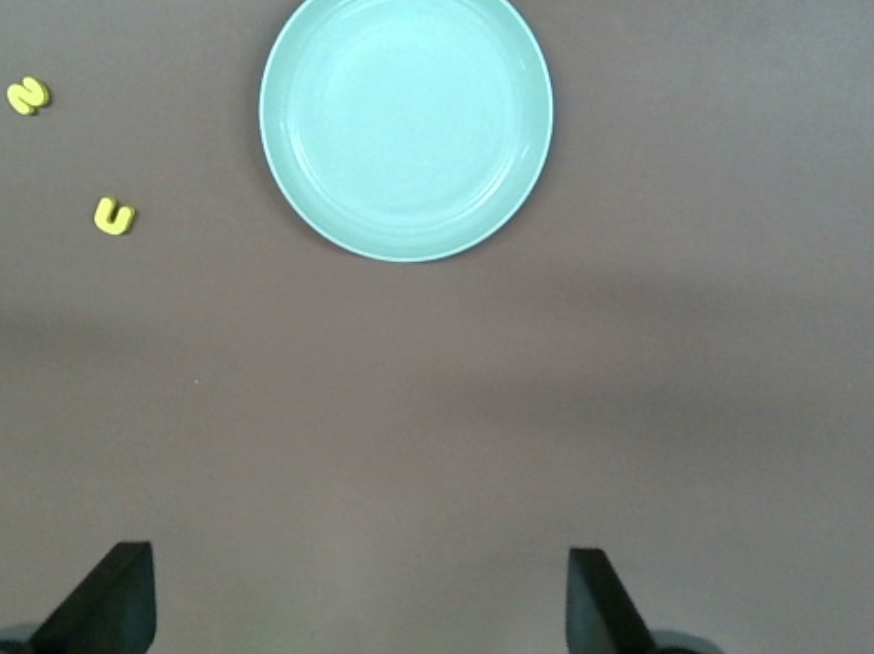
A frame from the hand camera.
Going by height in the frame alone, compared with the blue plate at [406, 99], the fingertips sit lower.
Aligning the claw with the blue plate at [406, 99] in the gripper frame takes 0.009m to the right and 0.165m up.
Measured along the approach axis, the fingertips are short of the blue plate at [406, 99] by 0.349m.
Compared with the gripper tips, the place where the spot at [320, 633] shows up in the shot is lower.
